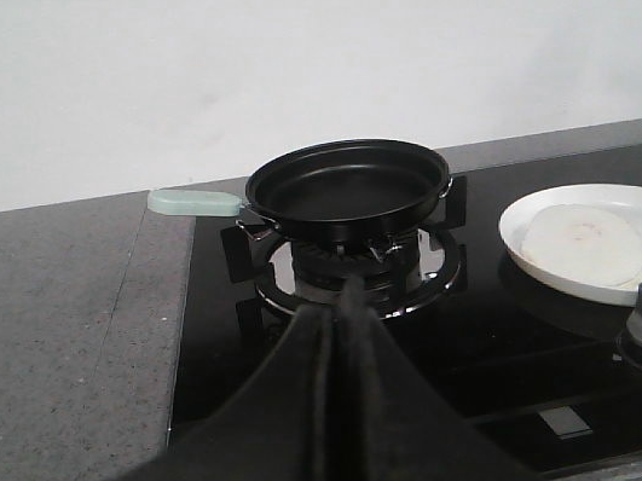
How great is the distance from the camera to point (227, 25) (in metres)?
0.668

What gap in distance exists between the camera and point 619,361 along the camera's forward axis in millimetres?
379

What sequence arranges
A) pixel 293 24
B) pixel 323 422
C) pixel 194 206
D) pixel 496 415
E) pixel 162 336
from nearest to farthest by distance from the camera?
1. pixel 323 422
2. pixel 496 415
3. pixel 194 206
4. pixel 162 336
5. pixel 293 24

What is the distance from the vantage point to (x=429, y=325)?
17.08 inches

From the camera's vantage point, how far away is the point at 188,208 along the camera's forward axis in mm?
401

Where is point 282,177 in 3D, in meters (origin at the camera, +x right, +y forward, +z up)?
(-0.034, 0.520, 0.056)

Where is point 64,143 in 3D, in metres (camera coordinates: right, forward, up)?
(-0.299, 0.704, 0.114)

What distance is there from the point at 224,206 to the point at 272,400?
341mm

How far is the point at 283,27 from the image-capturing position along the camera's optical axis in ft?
2.223

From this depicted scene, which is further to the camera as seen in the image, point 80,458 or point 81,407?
point 81,407

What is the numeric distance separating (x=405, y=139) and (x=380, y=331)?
0.681 m

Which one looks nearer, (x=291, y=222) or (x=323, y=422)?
(x=323, y=422)

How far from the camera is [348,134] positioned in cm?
75.1

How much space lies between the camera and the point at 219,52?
0.680m

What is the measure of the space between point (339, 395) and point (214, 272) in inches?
17.58

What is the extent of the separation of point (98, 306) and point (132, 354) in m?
0.087

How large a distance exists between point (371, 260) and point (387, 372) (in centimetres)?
36.7

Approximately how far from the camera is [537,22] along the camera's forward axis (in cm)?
71.8

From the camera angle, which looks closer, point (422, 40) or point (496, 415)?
point (496, 415)

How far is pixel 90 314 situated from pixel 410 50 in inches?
18.38

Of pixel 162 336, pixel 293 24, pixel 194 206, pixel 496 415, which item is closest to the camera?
pixel 496 415

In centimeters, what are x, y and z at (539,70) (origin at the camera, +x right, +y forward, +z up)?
(28.2, 74.9, 21.9)

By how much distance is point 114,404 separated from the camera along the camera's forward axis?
1.331 feet
